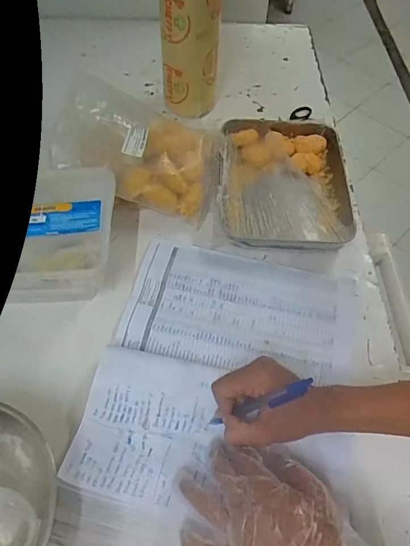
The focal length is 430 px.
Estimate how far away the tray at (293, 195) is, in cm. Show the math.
Edges: (219, 189), (350, 189)
True span ≈ 20.7 cm
Span in the image = 350 - 219 = 131 px
Distance = focal length × true span / span in the image = 430 × 20.7 / 131 = 67.9 cm
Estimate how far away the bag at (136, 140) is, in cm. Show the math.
Edges: (59, 116), (216, 186)
True span ≈ 26.4 cm
Span in the image = √((216 - 59)² + (186 - 116)²) = 172 px
Distance = focal length × true span / span in the image = 430 × 26.4 / 172 = 66.0 cm
